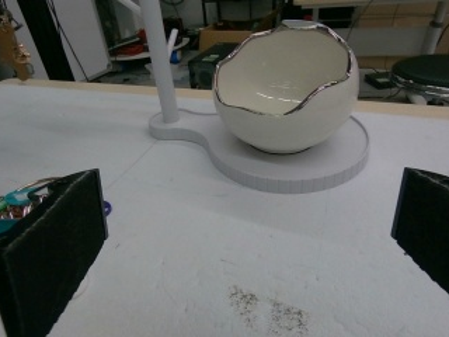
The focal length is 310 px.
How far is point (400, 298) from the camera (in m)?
0.18
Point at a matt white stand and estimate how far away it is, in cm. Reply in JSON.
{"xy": [312, 169], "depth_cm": 27.6}
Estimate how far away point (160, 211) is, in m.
0.27
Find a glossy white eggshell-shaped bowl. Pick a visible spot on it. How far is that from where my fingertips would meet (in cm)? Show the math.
Where the fingertips would meet: pixel (240, 185), depth: about 11.2 cm
Glossy white eggshell-shaped bowl: pixel (284, 87), depth: about 33.2 cm
Forward = object depth - fingertip depth = 33.2 - 11.2 = 22.0 cm
Right of the fingertips: about 6.6 cm
Down from the fingertips: about -9.4 cm
Total distance = sqrt(forward^2 + right^2 + down^2) = sqrt(22.0^2 + 6.6^2 + (-9.4)^2) = 24.8 cm
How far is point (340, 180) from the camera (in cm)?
27.3
